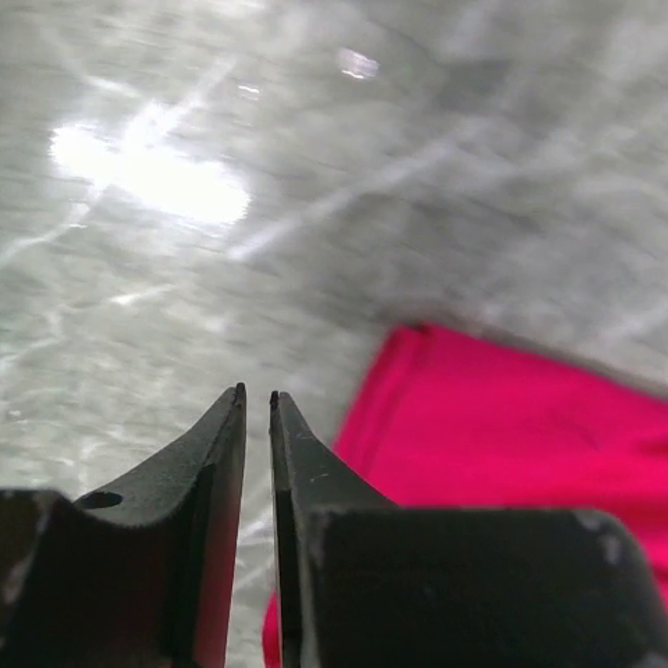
Q: how much do we shift the wrist sideways to center the fingers on the red cloth at pixel (x=532, y=419)
Answer in metres. Positive means right.
A: +0.096
Q: how much further forward from the gripper tips to the red cloth at pixel (x=532, y=419)
Answer in metres.
A: 0.020
